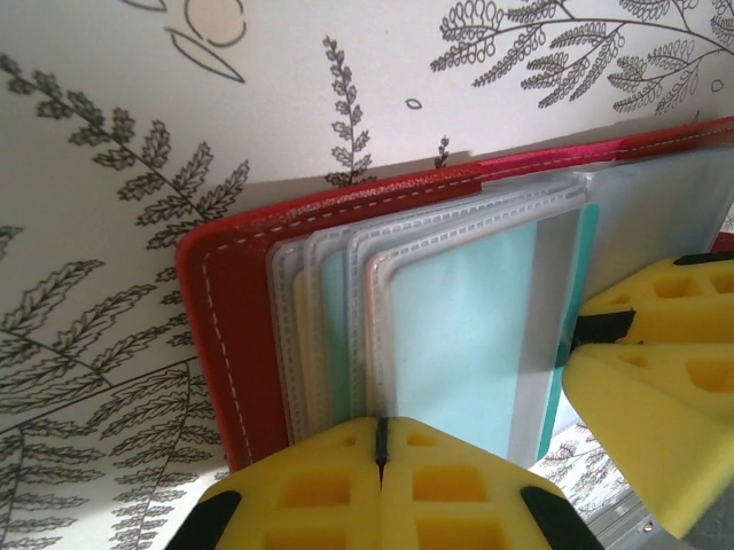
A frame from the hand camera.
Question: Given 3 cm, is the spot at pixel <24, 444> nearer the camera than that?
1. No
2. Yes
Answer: 1

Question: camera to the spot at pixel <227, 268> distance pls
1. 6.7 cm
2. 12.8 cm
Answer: 1

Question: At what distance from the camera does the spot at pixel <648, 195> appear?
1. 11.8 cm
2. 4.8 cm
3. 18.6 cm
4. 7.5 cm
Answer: 1

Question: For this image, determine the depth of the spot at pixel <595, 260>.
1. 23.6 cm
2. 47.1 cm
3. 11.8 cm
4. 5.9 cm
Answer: 3

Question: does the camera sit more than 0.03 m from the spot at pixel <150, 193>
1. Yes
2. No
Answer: 1

